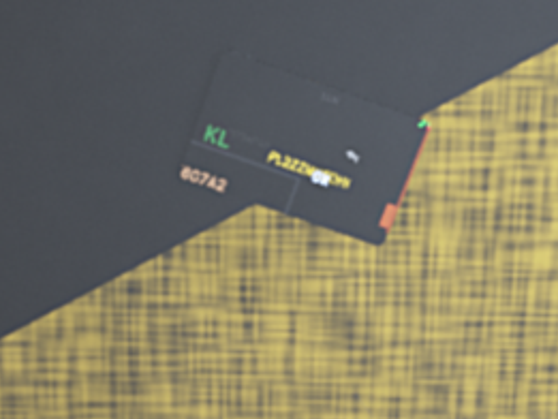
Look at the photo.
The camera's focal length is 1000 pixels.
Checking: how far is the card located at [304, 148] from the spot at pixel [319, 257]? 4.6 centimeters.
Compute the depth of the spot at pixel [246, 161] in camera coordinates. 39.1 centimeters.
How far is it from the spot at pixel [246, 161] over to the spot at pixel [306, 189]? 2.6 centimeters.
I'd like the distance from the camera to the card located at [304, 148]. 39.0 centimeters.
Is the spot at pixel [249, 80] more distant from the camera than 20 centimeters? Yes.
